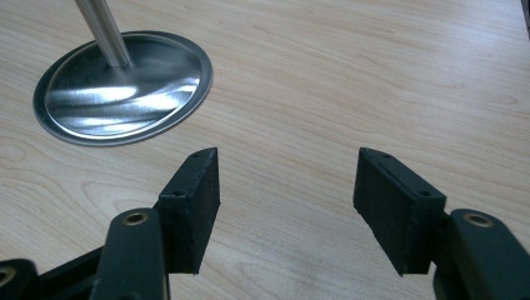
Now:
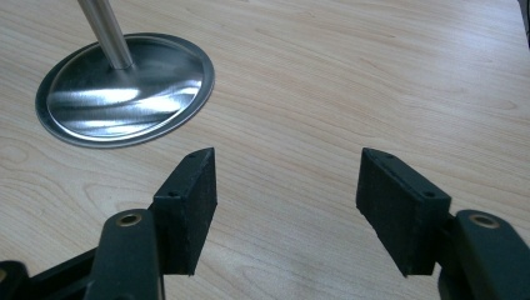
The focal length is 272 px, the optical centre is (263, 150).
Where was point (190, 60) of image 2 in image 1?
[188, 57]
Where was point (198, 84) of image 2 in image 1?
[195, 81]
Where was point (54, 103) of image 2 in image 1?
[51, 101]
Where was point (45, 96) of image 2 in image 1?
[43, 95]
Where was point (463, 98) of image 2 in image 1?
[463, 93]
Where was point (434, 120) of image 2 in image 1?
[433, 116]
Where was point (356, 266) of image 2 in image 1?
[355, 263]
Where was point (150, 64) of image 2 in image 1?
[148, 62]
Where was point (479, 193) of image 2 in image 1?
[479, 188]
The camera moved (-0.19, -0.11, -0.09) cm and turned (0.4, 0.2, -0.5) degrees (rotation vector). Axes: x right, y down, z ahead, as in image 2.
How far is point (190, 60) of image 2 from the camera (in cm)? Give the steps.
Same point in image 1: (188, 57)
Lens distortion: small
Corrected for the turn = (188, 57) rotated by (-0.4, -0.2, 0.5) degrees = (188, 58)
Shift in x = 188 - 190 = -2 px, too small to triangulate
Depth by eye ≈ 25.0 cm
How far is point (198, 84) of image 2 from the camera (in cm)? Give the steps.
Same point in image 1: (195, 81)
Lens distortion: small
Corrected for the turn = (195, 81) rotated by (-0.4, -0.2, 0.5) degrees = (195, 82)
Shift in x = 195 - 198 = -3 px, too small to triangulate
Depth by eye ≈ 23.4 cm
